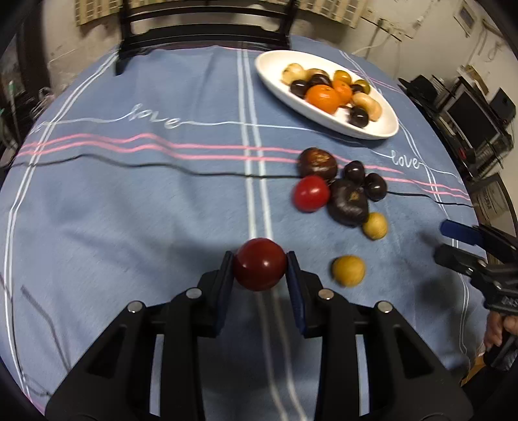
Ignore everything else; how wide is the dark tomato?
30 millimetres
